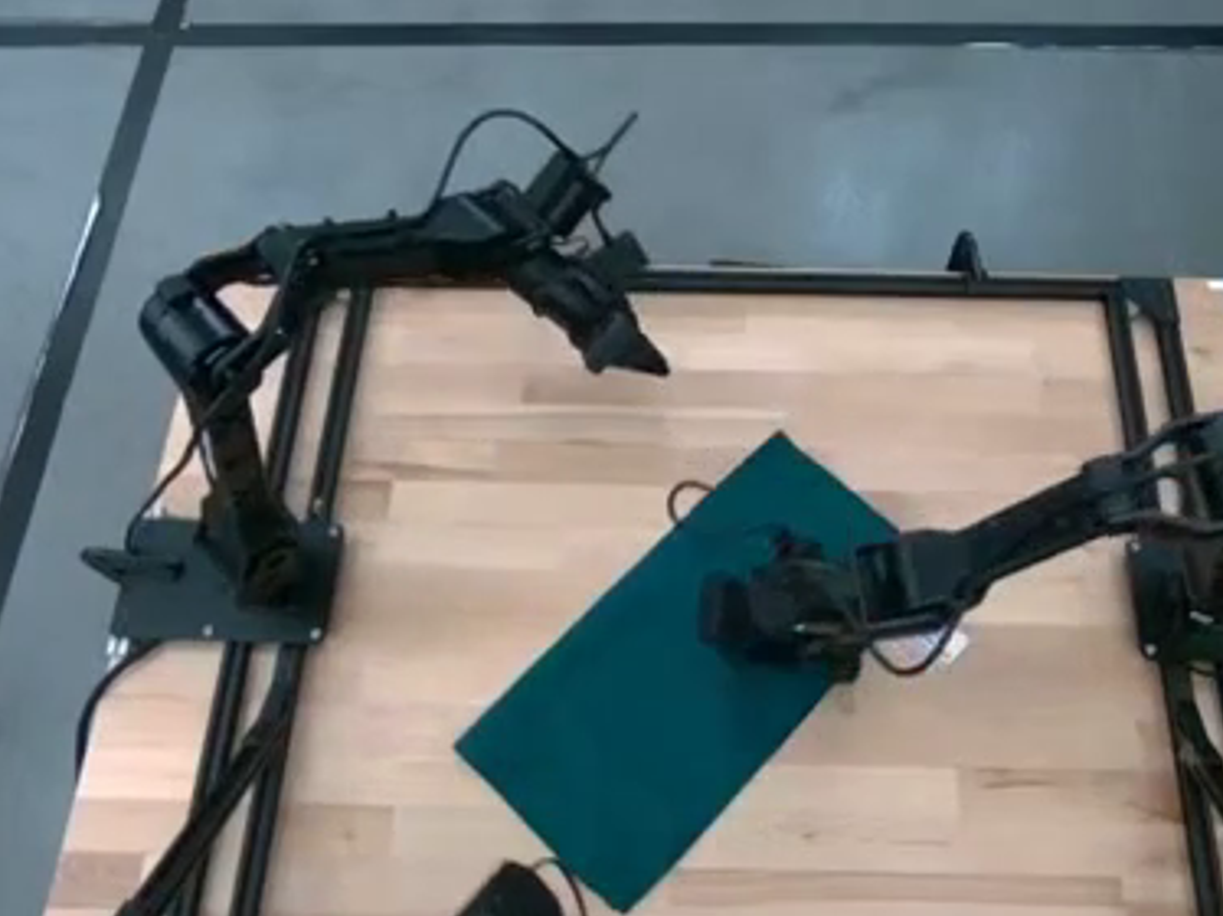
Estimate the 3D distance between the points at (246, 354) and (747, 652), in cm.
49.1
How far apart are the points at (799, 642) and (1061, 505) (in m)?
0.286
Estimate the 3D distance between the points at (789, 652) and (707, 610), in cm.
8.7
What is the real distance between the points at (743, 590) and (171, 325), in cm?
50.2
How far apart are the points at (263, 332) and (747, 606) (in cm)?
45.7
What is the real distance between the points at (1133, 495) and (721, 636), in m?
0.368
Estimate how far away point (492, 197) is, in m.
0.933
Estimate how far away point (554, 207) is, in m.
0.935
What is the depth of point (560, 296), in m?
0.965
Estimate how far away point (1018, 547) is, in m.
0.760
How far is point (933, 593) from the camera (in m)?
0.812
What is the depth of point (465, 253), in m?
0.862
